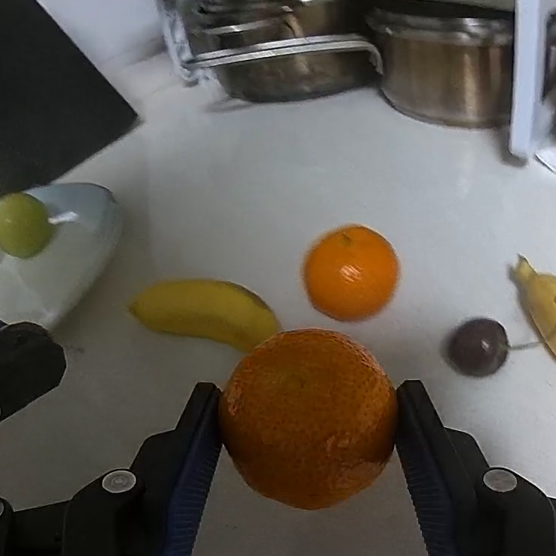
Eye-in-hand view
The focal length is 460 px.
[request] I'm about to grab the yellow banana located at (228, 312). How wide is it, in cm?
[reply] 3.0 centimetres
